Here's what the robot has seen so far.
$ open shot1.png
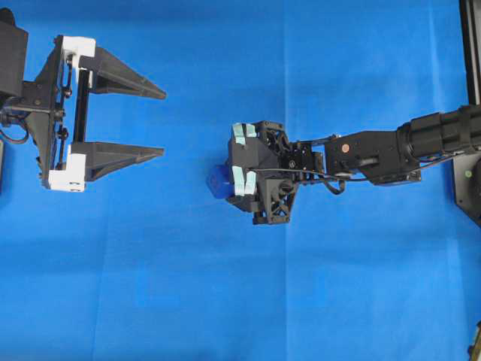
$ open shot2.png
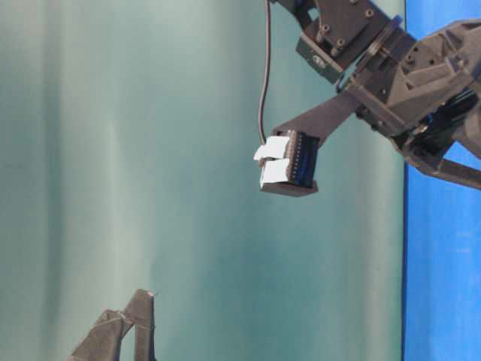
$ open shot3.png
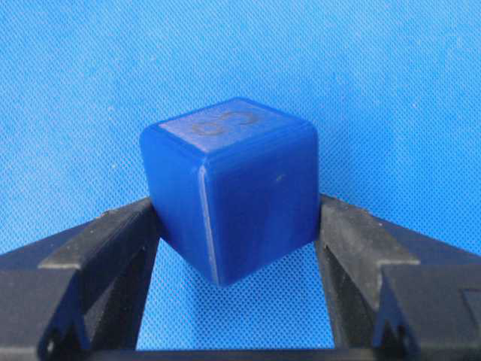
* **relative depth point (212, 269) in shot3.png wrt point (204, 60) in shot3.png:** -7.9 cm.
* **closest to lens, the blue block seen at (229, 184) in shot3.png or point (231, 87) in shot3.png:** The blue block seen at (229, 184) in shot3.png.
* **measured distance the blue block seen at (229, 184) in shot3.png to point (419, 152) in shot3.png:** 11.3 cm.
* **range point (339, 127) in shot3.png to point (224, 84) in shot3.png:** 4.8 cm.
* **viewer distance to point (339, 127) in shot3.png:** 19.1 cm.
